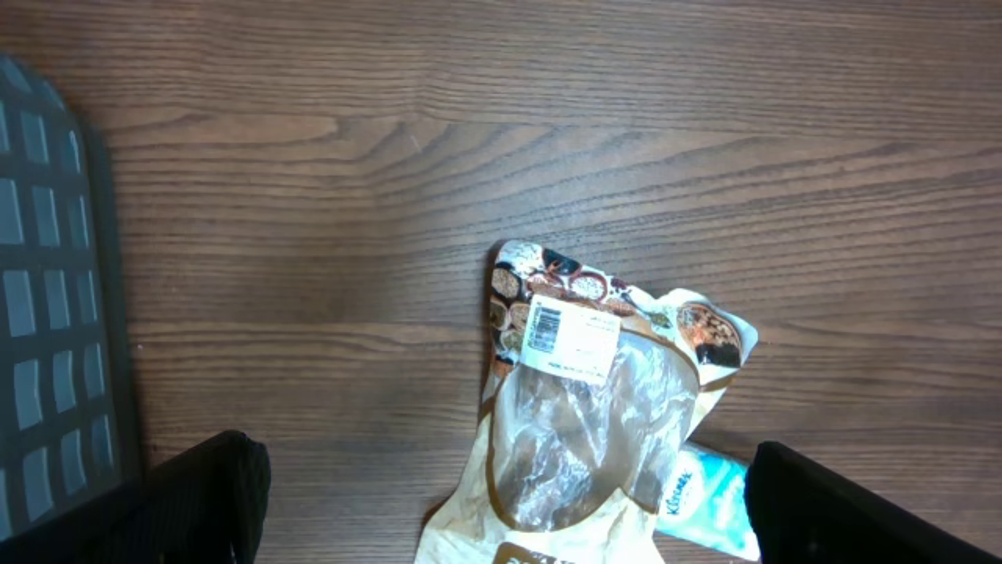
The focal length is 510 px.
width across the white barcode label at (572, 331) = 48 millimetres
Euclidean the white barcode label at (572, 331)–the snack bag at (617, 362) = 30 millimetres
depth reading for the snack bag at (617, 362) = 272 millimetres
